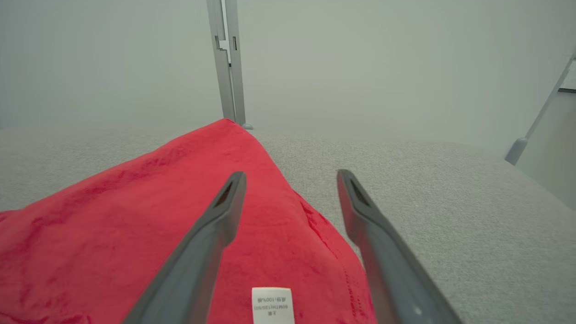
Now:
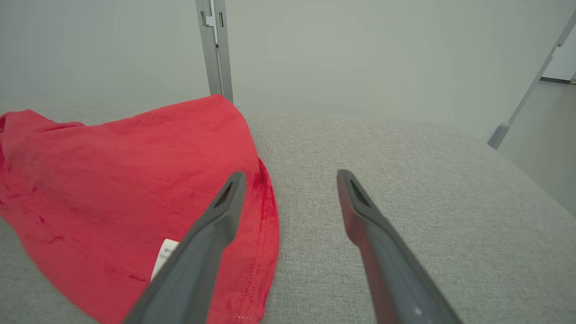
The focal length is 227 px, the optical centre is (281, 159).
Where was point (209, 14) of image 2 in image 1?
[223, 38]
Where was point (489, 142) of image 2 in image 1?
[506, 158]
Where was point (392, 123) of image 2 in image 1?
[411, 144]
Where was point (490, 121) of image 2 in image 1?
[507, 137]
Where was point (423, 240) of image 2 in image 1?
[461, 278]
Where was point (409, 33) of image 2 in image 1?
[421, 51]
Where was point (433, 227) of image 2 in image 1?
[469, 261]
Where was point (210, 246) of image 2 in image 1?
on the gripper
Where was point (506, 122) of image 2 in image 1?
[523, 137]
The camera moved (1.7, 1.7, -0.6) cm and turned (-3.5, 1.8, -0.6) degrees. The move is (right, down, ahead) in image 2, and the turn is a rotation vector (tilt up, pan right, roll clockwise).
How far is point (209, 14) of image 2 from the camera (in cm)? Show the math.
In image 1: (223, 38)
Lens distortion: small
Without the rotation = (223, 38) rotated by (3.5, -1.8, 0.6) degrees = (215, 18)
Disparity in x = 215 − 209 = 6 px, too small to triangulate
Depth by eye ≈ 61.6 cm
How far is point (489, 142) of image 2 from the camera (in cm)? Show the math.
In image 1: (506, 158)
Lens distortion: too large to triangulate
Depth by eye ≈ 80.7 cm
